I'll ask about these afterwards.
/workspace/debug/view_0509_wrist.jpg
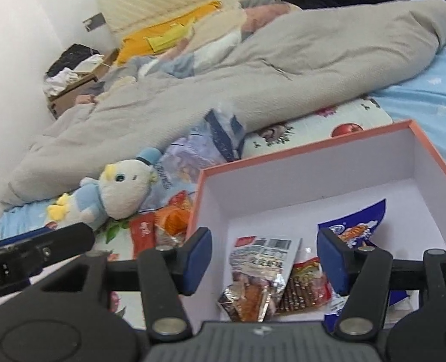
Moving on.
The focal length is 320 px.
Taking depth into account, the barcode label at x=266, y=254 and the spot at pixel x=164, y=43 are 56.9 inches apart.
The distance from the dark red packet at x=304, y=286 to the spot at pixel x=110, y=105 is 32.8 inches.
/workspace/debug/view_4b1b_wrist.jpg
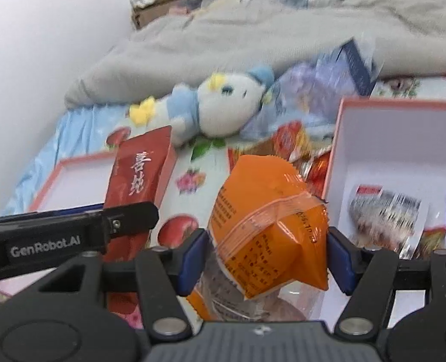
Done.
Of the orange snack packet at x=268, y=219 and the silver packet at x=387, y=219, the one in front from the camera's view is the orange snack packet.
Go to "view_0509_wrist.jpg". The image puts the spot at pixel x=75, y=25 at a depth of 76.5 inches.
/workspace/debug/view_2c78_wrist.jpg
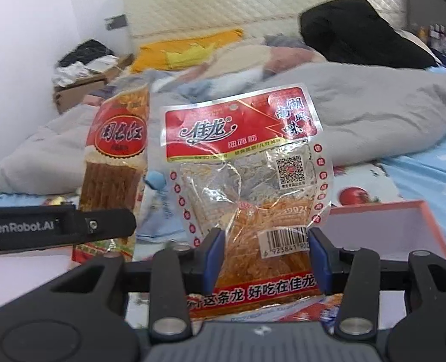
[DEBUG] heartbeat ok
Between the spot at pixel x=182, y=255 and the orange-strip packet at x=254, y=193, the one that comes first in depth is the spot at pixel x=182, y=255.
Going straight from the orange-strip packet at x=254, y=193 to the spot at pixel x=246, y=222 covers 0.7 inches.
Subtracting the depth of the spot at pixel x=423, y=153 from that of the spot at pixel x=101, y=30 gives 52.6 inches.
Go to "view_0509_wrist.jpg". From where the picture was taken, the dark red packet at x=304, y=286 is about 15.8 inches away.
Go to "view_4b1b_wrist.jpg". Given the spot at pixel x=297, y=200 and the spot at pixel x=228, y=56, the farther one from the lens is the spot at pixel x=228, y=56.
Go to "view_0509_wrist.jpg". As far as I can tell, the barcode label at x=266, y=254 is 17.6 inches from the camera.
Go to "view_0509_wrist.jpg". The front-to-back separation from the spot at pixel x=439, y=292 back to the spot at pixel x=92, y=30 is 74.8 inches.
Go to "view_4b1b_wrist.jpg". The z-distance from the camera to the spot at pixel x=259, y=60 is 24.8 inches.
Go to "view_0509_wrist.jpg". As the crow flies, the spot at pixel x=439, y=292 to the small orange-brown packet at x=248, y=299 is 14.4 inches.
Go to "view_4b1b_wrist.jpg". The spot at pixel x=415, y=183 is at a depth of 15.6 inches.
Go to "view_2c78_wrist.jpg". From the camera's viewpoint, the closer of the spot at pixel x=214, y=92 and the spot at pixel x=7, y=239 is the spot at pixel x=7, y=239.
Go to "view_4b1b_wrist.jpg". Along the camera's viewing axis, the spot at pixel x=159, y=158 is 9.1 inches out.
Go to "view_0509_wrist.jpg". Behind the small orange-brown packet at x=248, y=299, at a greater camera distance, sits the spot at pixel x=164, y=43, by 45.9 inches.
